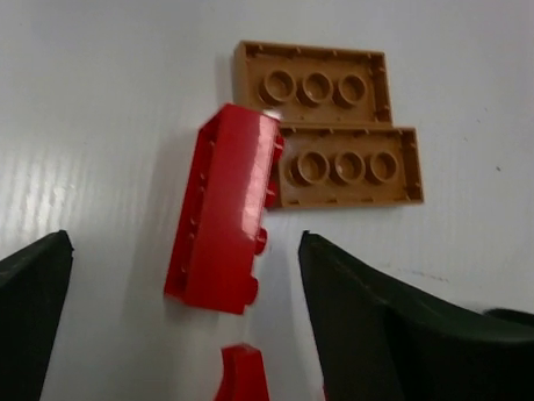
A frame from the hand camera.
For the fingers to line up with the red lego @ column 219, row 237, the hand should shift 1.2 centimeters right.
